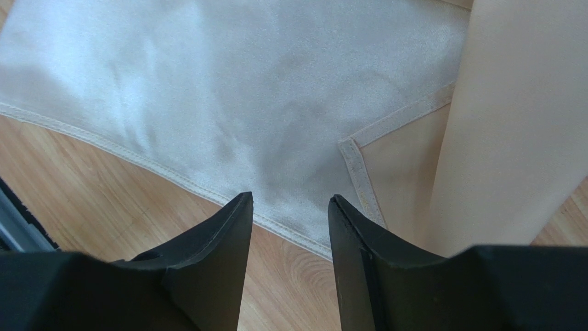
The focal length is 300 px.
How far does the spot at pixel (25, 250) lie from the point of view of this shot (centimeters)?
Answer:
Estimated at 25.3 cm.
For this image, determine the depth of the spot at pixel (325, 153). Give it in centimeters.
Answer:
The spot at pixel (325, 153) sits about 15.9 cm away.
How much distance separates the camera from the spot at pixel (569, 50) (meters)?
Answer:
0.118 m.
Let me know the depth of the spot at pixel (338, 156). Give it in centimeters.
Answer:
I'd say 15.7 cm.
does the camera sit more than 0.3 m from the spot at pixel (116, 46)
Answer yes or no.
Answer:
No
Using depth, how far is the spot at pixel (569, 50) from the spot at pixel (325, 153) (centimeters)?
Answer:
About 10.9 cm apart.
